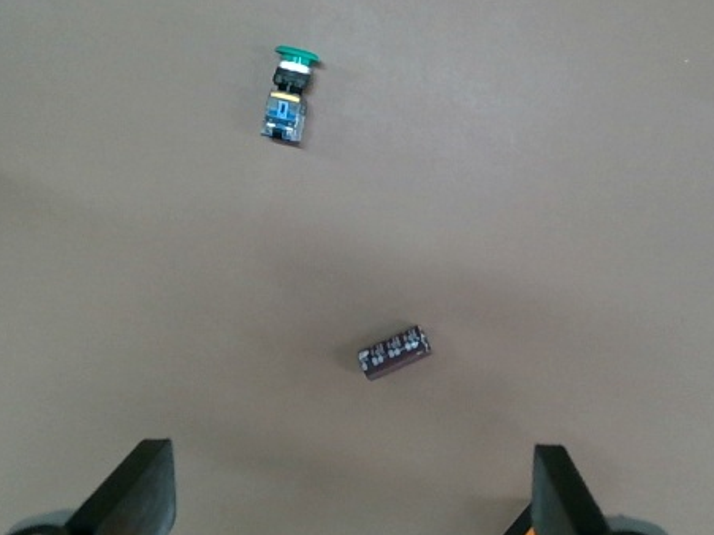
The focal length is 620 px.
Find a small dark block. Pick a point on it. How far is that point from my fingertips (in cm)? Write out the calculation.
Where the fingertips would meet: at (359, 459), depth ~ 16.4 cm
Small dark block: at (396, 352), depth ~ 55.6 cm
Ahead = object depth - fingertip depth = 55.6 - 16.4 = 39.2 cm
Right of the fingertips ~ 0.8 cm
Down from the fingertips ~ 4.5 cm
Straight-line distance = sqrt(ahead**2 + right**2 + down**2) = sqrt(39.2**2 + 0.8**2 + 4.5**2) = 39.5 cm
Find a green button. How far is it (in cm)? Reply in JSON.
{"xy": [285, 94], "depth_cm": 51.4}
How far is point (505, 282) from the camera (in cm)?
56.8
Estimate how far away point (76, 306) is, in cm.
58.2
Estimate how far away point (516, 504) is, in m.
0.60
